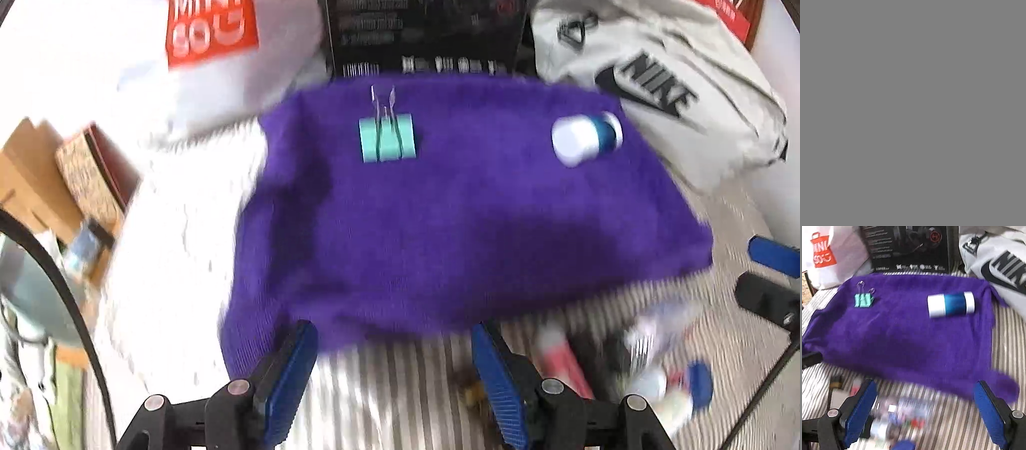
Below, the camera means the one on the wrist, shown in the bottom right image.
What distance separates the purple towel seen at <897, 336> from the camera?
26.0 cm

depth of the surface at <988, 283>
24.3 cm

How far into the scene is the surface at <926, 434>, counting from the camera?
16.7 cm

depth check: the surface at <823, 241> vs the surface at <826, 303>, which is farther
the surface at <826, 303>

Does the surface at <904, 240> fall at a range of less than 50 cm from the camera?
yes

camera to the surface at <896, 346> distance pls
24.9 cm

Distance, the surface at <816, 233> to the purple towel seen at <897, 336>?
33.0 cm

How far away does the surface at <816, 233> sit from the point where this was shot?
26.2 cm

